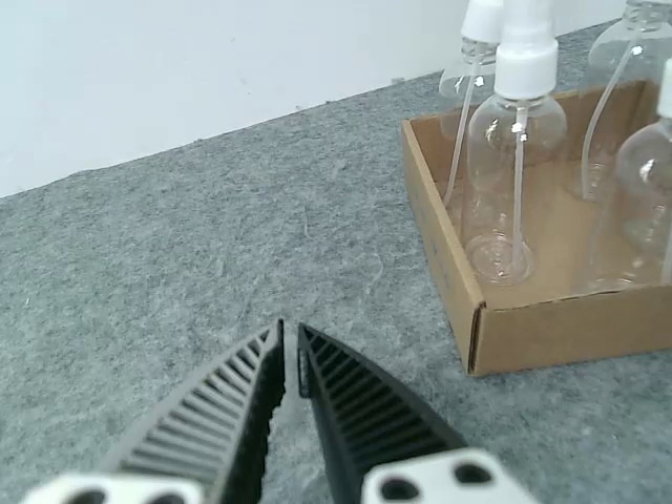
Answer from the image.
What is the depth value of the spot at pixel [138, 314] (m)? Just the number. 0.283
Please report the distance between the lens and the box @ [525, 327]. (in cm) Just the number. 19.3
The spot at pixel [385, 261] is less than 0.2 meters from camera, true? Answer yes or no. No.
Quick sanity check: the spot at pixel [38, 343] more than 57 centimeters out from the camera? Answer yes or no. No.
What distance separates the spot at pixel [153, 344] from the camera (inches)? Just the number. 10.4
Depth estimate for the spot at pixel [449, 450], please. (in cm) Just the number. 8.1
